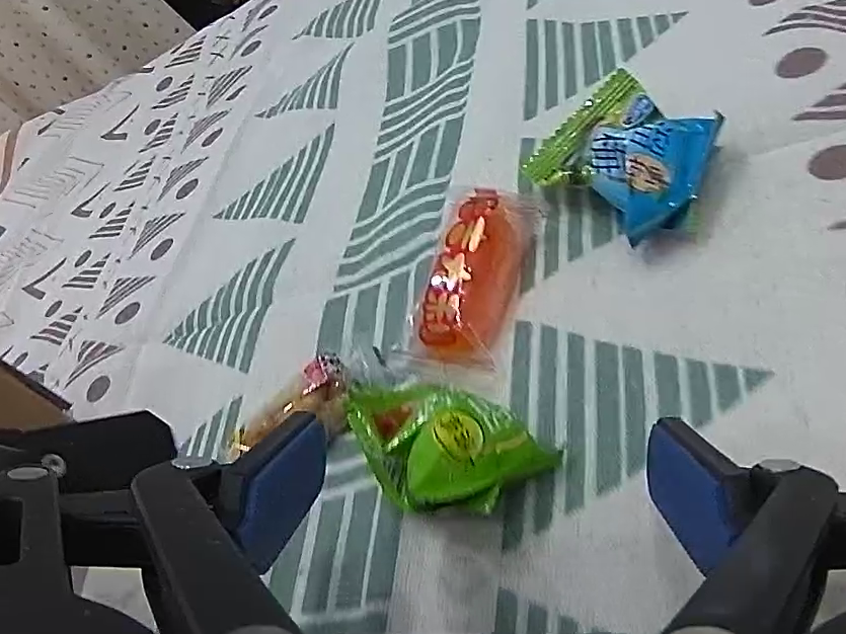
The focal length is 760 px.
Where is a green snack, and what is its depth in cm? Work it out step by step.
Position in the image: (437, 445)
Opposite edges: (359, 444), (561, 453)
Size in the image = √((561 - 359)² + (453 - 444)²) = 202 px
True size ≈ 5.1 cm
Distance = focal length · true size / size in the image = 760 · 5.1 / 202 = 19.2 cm
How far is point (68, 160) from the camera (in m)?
0.61
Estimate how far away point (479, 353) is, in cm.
22.3
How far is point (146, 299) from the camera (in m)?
0.36
